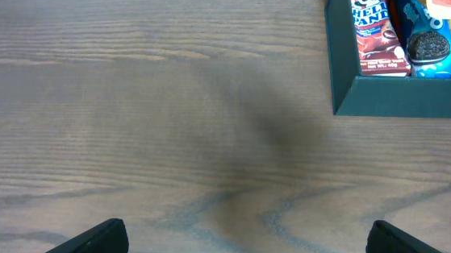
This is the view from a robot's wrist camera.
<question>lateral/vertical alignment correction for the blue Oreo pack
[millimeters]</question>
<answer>right by 189, up by 51</answer>
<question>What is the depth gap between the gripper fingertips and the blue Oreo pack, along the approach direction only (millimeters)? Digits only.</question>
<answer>221</answer>
